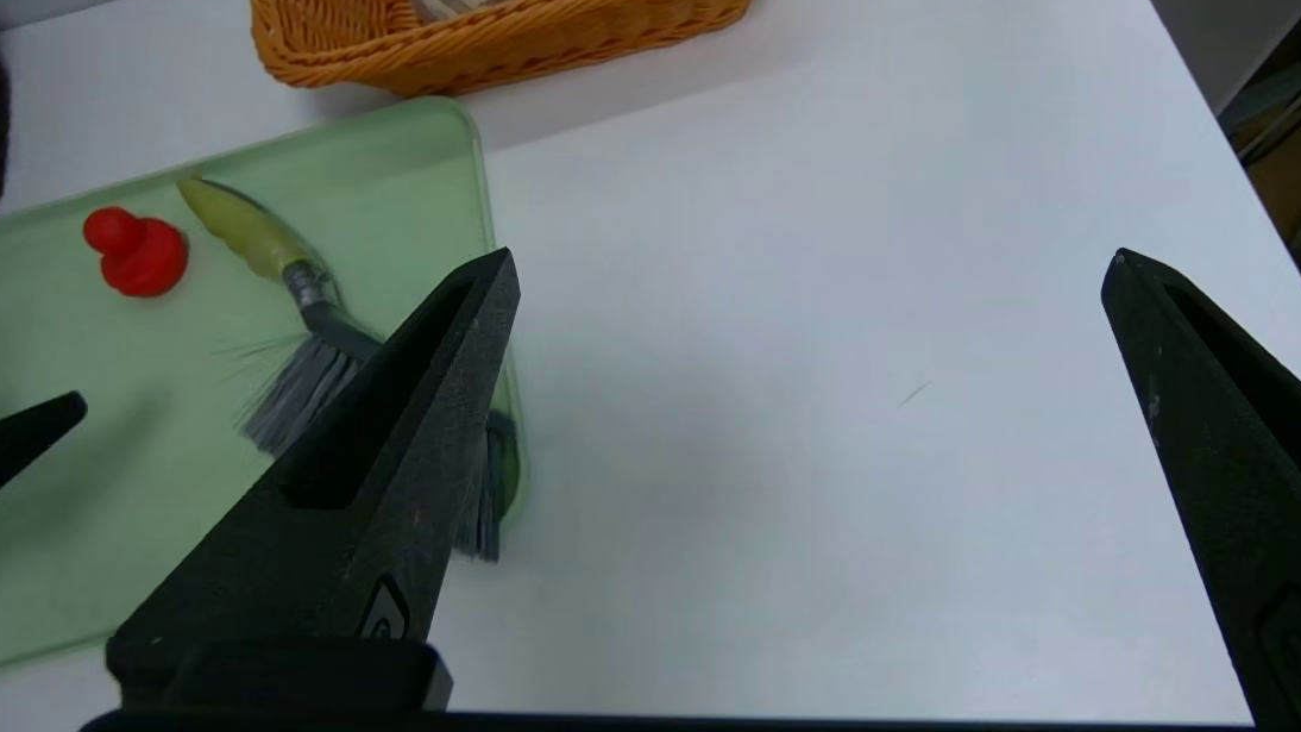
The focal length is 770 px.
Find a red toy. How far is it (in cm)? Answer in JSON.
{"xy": [140, 245], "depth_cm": 43.3}
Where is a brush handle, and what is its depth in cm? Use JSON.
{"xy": [251, 230], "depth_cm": 42.5}
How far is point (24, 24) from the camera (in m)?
0.54
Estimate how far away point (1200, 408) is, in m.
0.09
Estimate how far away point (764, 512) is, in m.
0.38
